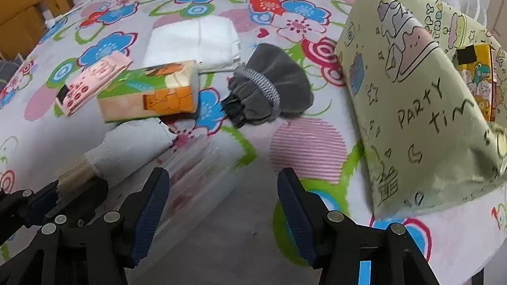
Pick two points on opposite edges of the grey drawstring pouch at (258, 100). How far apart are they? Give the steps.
Real size: about 6.1 cm
Edge pixels: (234, 125), (296, 63)
Apparent size = sqrt((296 - 234)^2 + (125 - 63)^2) = 88 px
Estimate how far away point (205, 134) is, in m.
0.164
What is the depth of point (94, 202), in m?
0.114
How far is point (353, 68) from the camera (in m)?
0.158
